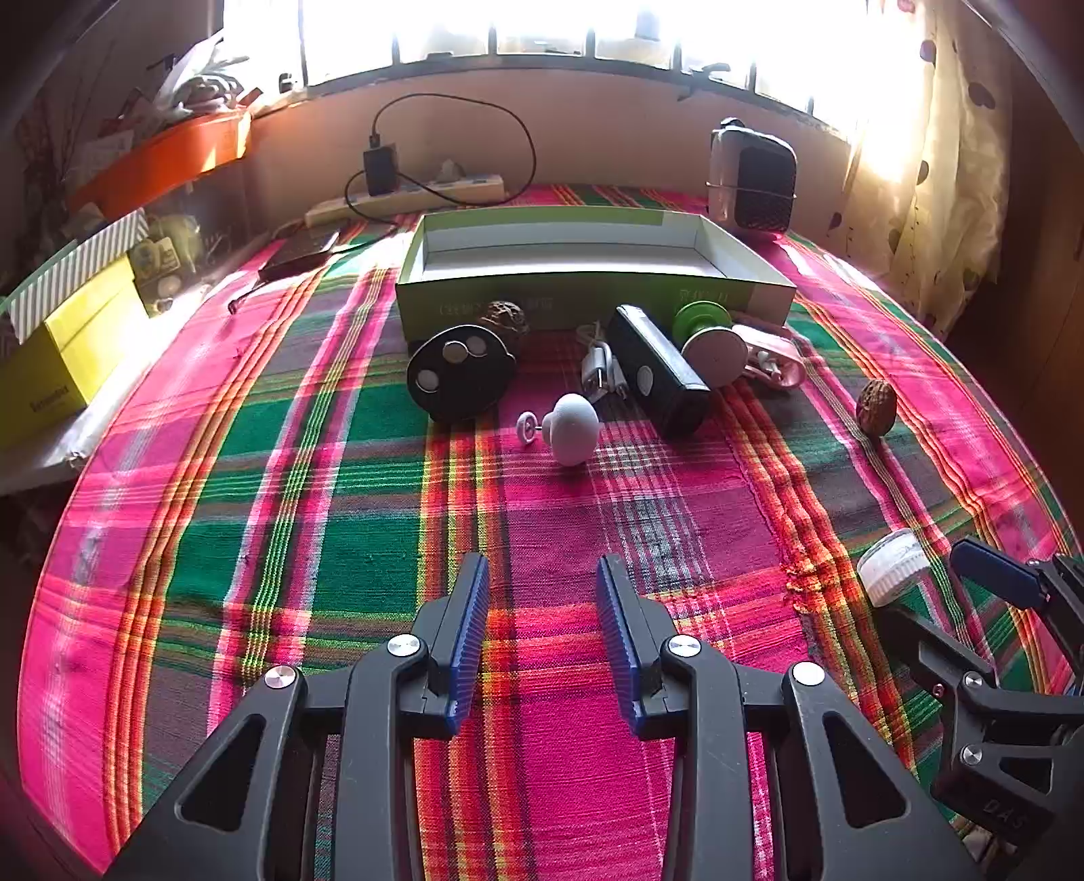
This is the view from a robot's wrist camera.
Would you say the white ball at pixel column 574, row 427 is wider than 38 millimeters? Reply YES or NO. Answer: NO
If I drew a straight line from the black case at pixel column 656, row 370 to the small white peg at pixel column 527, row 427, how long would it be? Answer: Roughly 5.8 centimeters.
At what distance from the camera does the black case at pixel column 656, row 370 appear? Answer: 16.5 centimeters or so.
